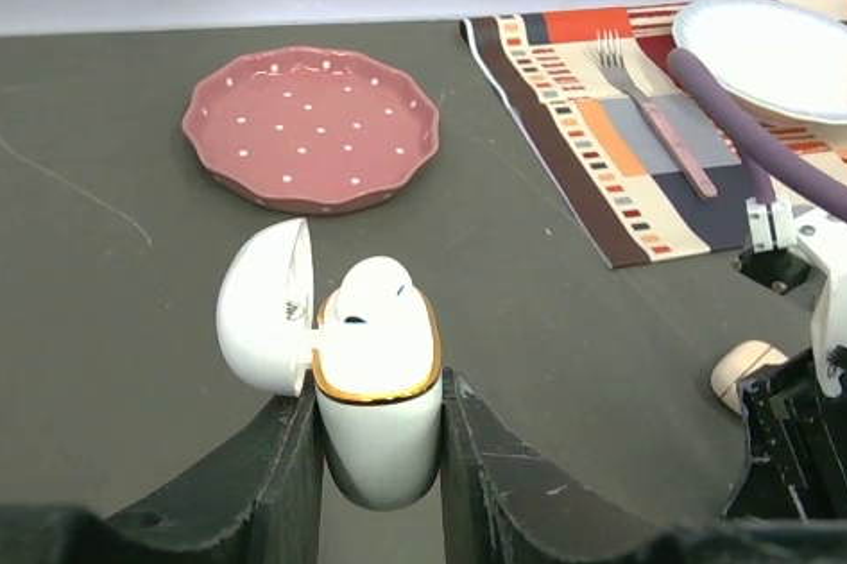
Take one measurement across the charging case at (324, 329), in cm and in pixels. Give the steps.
True size ≈ 5.1 cm
Endpoints: (247, 243), (437, 455)
Size in the image = √((437 - 247)² + (455 - 243)²) = 285 px
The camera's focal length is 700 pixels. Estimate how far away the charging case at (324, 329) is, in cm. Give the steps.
Depth = focal length · true size / size in the image = 700 · 5.1 / 285 = 12.5 cm
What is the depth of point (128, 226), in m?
0.484
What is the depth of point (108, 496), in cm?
36.1
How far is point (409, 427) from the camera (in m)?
0.116
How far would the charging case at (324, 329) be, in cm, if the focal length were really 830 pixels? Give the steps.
Depth = focal length · true size / size in the image = 830 · 5.1 / 285 = 14.9 cm
